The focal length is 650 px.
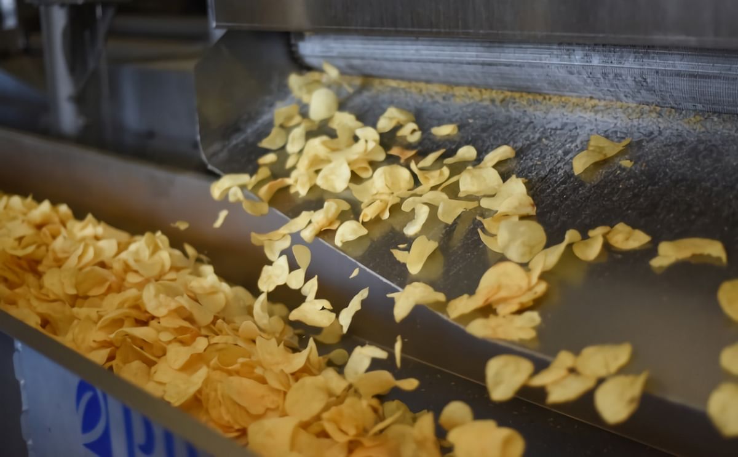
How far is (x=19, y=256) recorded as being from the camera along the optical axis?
1.40 meters

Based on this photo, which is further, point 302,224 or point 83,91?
point 83,91

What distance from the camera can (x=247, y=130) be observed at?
148cm

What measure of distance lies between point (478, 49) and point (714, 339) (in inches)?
25.5

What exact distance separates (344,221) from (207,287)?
0.30 metres

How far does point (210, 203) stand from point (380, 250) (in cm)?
48

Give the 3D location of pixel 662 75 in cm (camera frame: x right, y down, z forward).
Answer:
(44, -23, 97)

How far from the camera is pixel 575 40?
901mm

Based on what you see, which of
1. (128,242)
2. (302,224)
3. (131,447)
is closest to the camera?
(131,447)

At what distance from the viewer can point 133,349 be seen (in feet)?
3.42

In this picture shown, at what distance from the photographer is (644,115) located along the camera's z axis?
3.41 ft

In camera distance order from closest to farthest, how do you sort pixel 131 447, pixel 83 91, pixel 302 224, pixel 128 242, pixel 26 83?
pixel 131 447 < pixel 302 224 < pixel 128 242 < pixel 83 91 < pixel 26 83

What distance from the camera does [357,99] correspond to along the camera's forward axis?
1.42m

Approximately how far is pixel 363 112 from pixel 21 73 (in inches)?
60.4

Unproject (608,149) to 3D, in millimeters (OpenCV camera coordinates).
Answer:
(369, -121, 1002)

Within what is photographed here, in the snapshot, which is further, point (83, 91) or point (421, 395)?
point (83, 91)

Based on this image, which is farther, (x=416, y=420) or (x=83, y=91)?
(x=83, y=91)

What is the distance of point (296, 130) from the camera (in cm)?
138

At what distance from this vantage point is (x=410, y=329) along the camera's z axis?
996 millimetres

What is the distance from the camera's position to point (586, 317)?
0.81 meters

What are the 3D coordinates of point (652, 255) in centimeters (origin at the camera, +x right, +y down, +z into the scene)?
(36, 3, 84)

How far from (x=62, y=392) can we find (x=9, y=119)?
1687 mm

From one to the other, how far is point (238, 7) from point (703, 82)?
34.2 inches
